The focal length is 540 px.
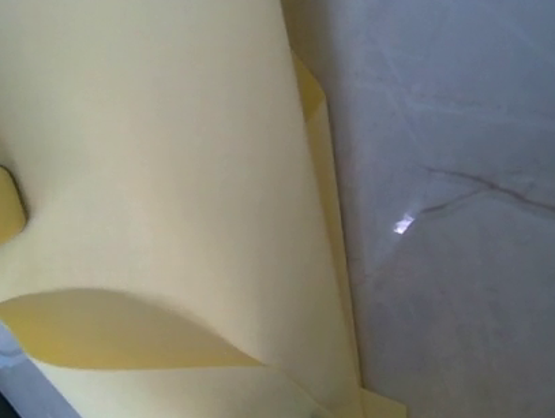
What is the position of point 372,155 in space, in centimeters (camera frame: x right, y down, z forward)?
(1.1, -0.6, 6.5)

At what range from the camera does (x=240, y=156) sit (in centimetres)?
7.6

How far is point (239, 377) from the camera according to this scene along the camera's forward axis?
3.76 inches

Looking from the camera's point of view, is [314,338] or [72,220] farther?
[72,220]

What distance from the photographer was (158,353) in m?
0.110

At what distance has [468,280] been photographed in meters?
0.061

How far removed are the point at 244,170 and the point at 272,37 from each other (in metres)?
0.019

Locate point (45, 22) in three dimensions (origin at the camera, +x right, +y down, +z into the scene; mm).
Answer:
(-39, -32, 91)

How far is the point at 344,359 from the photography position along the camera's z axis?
0.079 meters

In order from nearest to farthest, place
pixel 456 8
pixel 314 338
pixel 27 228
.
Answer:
pixel 456 8, pixel 314 338, pixel 27 228

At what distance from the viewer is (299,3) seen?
6.5 centimetres

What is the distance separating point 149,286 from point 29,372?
216 mm

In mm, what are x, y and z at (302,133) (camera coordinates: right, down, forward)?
(3, -10, 69)

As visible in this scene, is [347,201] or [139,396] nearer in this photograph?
[347,201]

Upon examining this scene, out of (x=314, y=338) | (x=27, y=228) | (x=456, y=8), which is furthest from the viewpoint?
(x=27, y=228)

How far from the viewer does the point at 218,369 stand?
9.9 cm

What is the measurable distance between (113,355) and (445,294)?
0.284ft

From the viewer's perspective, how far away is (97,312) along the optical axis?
119mm

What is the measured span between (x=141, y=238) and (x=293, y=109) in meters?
0.044

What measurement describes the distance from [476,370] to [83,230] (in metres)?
0.080

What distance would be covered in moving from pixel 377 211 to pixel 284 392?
0.040m

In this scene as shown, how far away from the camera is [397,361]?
7.4 cm

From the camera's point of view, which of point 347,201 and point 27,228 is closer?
point 347,201
